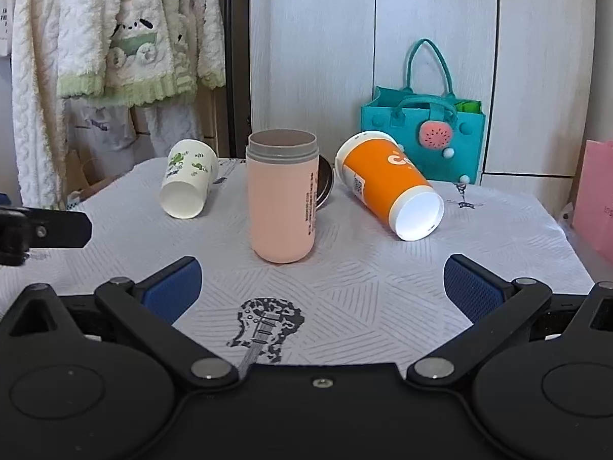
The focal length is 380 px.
Depth-wise, the orange cup at [371, 164] or the tall pink cup at [281, 157]: which comes first?
tall pink cup
What's the real length of the tall pink cup at [281, 157], longest dimension? Answer in inches. Just the number.
4.7
What's the spatial distance between the teal handbag at [442, 132] and the orange cup at [371, 164]? Answer in inches. Just the number.
18.5
Tell me the width of the orange cup at [371, 164] in the real world. Answer in inches. Just the number.
2.7
Hey, how wide's the tall pink cup at [281, 157]? Answer in inches. Just the number.
2.2
Estimate the distance from the camera to the teal handbag at [442, 132]. Answer in inches. Just the number.
32.5
